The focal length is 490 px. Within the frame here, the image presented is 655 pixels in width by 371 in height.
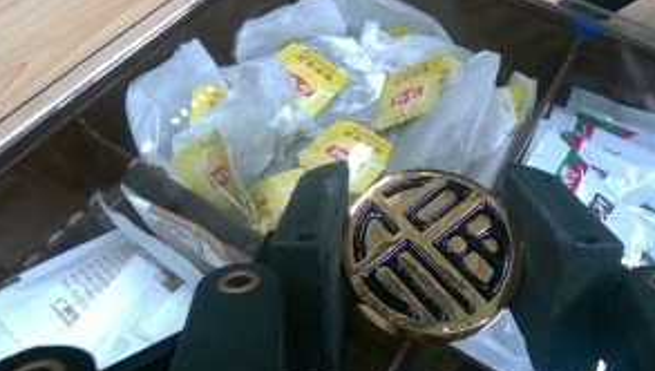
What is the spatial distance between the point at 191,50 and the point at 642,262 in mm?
163

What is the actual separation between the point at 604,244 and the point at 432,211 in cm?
3.0

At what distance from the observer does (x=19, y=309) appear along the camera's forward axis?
161mm

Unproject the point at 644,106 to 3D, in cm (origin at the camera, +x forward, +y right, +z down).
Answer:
(17.0, 12.0, -3.0)

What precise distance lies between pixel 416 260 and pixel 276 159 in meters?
0.09

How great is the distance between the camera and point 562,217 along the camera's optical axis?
7.6 cm

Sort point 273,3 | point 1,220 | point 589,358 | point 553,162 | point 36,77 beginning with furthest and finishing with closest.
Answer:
1. point 36,77
2. point 273,3
3. point 1,220
4. point 553,162
5. point 589,358

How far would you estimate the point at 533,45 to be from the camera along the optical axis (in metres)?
0.18

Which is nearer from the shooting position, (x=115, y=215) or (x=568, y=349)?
(x=568, y=349)

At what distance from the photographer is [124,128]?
0.547 ft

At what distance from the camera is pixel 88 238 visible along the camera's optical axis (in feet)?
0.59

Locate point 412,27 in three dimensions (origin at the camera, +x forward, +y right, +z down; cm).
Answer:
(20.4, 3.7, -6.7)

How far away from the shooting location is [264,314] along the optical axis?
0.217 ft

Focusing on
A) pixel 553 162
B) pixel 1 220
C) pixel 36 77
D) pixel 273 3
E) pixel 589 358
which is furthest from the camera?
pixel 36 77

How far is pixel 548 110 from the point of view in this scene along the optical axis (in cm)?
17.7

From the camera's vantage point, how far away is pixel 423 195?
0.294 ft

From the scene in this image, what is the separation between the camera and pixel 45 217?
168mm

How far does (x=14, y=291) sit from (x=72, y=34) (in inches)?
6.55

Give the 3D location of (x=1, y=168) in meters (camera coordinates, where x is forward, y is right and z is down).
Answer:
(0.152, -0.094, -0.005)

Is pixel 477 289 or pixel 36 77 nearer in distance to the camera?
pixel 477 289

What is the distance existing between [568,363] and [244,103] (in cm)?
12.1

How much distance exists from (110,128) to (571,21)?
6.44 inches

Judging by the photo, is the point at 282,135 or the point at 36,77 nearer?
the point at 282,135
